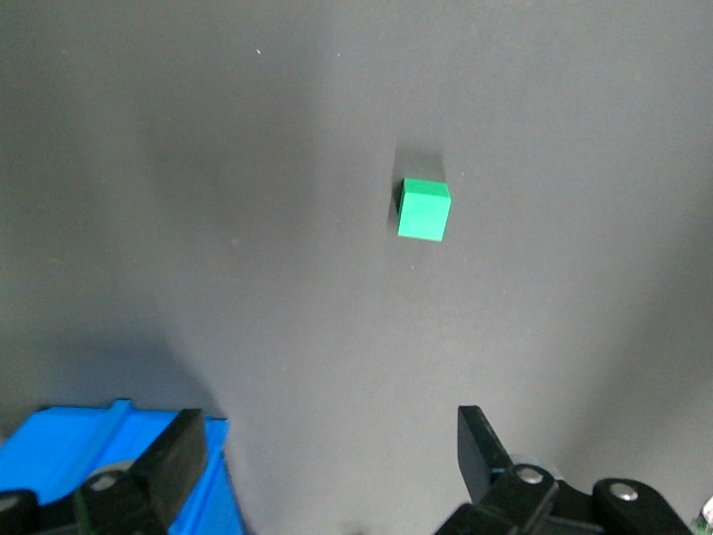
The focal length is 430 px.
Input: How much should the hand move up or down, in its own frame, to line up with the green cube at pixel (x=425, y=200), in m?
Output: Up 0.102 m.
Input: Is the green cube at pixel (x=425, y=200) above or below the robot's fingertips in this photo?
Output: Above.
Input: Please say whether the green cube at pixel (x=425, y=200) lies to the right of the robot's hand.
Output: Yes.
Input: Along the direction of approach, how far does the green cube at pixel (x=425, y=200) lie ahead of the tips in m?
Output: Approximately 0.166 m.
